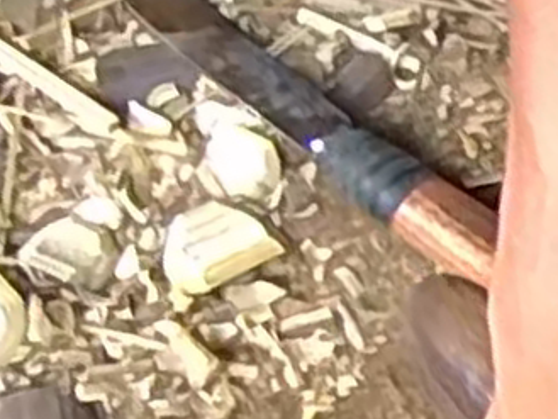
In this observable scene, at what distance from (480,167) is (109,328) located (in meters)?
0.214

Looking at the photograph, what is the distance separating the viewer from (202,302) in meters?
0.604

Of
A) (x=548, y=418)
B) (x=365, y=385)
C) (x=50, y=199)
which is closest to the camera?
(x=548, y=418)

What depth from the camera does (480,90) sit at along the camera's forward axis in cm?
71.7

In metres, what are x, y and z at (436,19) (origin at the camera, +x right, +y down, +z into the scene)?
(0.097, -0.117, 0.755)

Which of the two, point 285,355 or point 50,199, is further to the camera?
point 50,199

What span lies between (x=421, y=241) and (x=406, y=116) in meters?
0.118

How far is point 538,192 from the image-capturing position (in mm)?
321

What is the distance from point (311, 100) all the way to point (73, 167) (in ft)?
0.437

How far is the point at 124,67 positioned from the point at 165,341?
192mm

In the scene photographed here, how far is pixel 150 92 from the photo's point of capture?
696 mm

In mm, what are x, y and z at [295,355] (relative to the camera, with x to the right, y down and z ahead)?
(8, 67, 580)

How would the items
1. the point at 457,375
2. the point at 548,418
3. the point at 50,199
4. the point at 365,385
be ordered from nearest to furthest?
the point at 548,418 < the point at 457,375 < the point at 365,385 < the point at 50,199

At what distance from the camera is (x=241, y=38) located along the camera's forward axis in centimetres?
71.4

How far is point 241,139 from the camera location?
2.231 ft

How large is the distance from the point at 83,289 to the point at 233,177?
10.3 centimetres

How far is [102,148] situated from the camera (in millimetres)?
680

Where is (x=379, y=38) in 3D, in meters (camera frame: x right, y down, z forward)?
(0.061, -0.103, 0.744)

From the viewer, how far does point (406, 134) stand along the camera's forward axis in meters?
0.684

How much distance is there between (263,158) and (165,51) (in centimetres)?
9.8

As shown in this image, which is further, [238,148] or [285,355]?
[238,148]

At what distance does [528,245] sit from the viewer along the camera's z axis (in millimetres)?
323

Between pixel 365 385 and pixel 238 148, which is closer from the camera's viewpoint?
pixel 365 385
